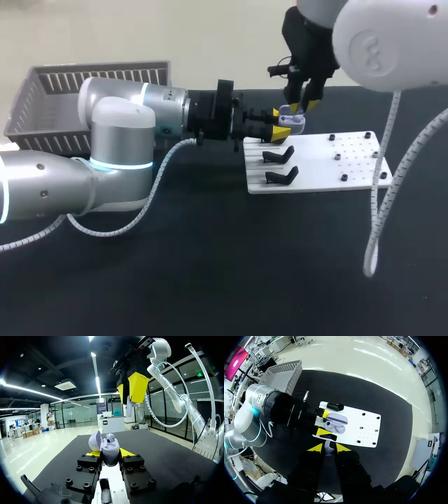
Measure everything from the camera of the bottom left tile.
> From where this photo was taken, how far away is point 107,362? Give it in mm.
2001 mm
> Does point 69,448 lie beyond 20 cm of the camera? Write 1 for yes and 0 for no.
1
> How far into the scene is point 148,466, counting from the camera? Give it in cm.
19.6 cm
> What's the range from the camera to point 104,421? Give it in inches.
98.5 in
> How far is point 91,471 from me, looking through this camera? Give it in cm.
6.0 cm
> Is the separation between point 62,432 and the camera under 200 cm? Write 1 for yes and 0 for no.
0
